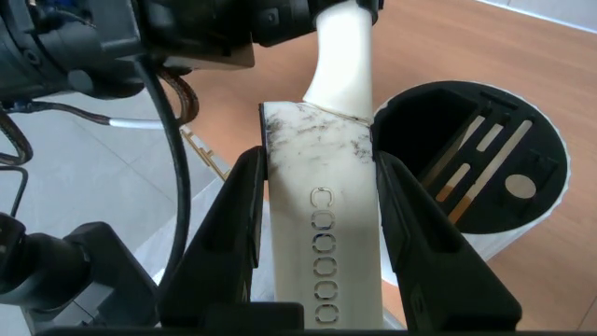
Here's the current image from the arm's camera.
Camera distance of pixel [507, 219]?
That's 20.7 centimeters.
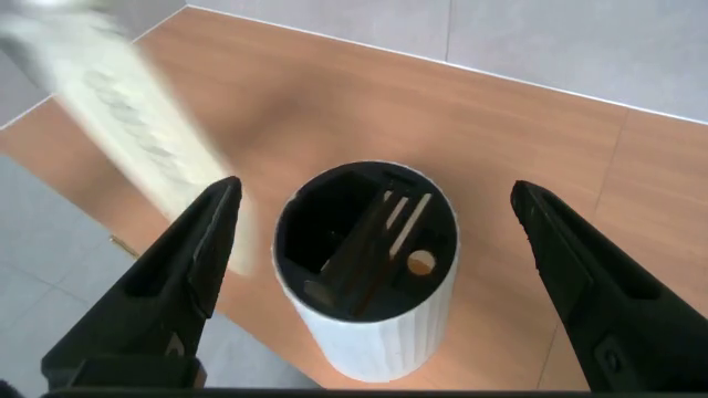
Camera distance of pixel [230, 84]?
That's 80.8 centimeters.
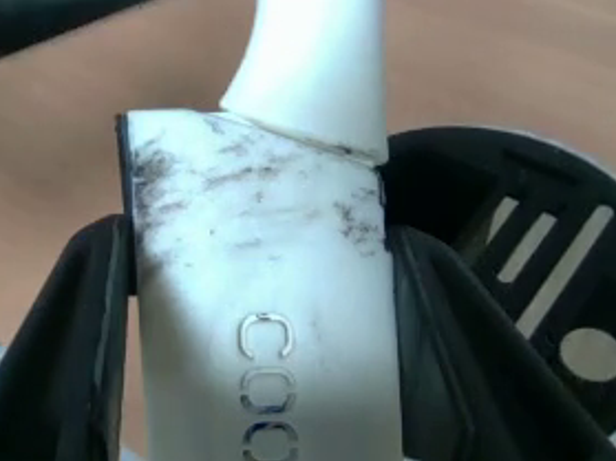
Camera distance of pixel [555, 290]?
That's 27.9 centimeters.
